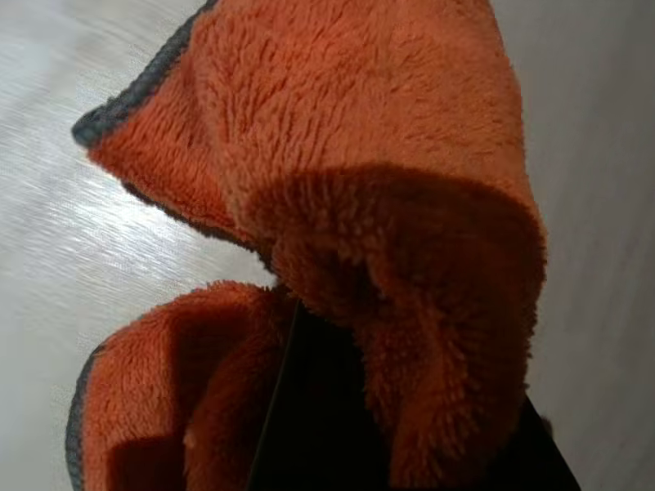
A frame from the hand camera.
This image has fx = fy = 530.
- Along the viewing direction, how far away is the point at column 172, row 393? Tell me briefly.
- That's 113 millimeters.
- depth from camera for the point at column 20, row 337
Tell me briefly.
- Roughly 138 millimeters.
- How far is it from the point at column 10, row 107 over to the point at column 65, row 270? Tell me briefly.
- Approximately 45 millimeters.
- Any idea how far the point at column 45, row 202 is from the point at column 20, row 337? Tell me briefly.
- That's roughly 36 millimeters.
